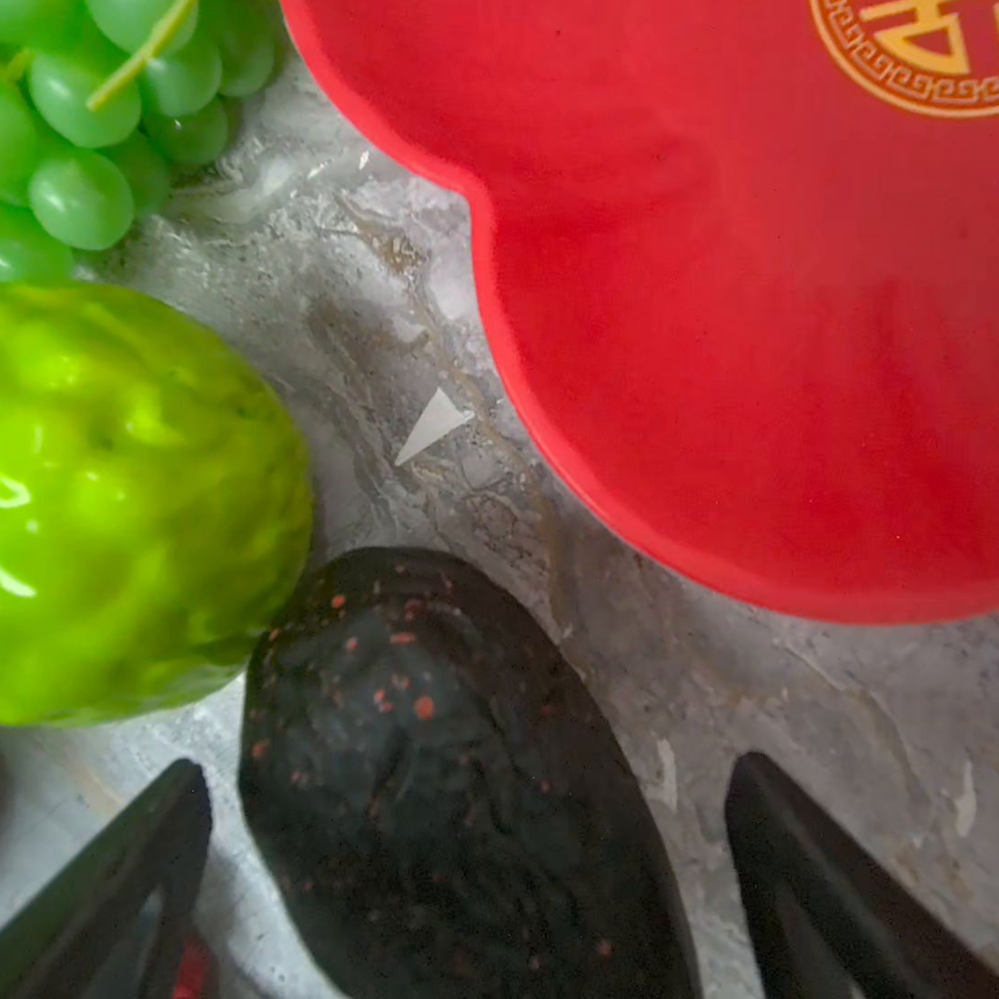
To make the gold emblem's bounding box enclose the bumpy lime-green ball as well, do you extend it on the right or left side?
A. left
B. right
Answer:
A
Taking the top-left corner as the origin, which would have the minimum y pixel coordinate, the bumpy lime-green ball or the gold emblem?
A. the bumpy lime-green ball
B. the gold emblem
Answer:
B
If a loop walks image rows from top to bottom, which of the gold emblem or the bumpy lime-green ball does it hit last?
A. the gold emblem
B. the bumpy lime-green ball
Answer:
B
With view-space z negative in front of the camera, would the gold emblem or the bumpy lime-green ball have a z of smaller magnitude? Select the gold emblem or the bumpy lime-green ball.
A. the bumpy lime-green ball
B. the gold emblem
Answer:
A
Should the photographer's focus distance for the bumpy lime-green ball be set farther or nearer compared with that for the gold emblem?
A. farther
B. nearer
Answer:
B
If I put my fingers on the right side of the bumpy lime-green ball, from the camera's view, are they between the bumpy lime-green ball and the gold emblem?
A. no
B. yes
Answer:
B
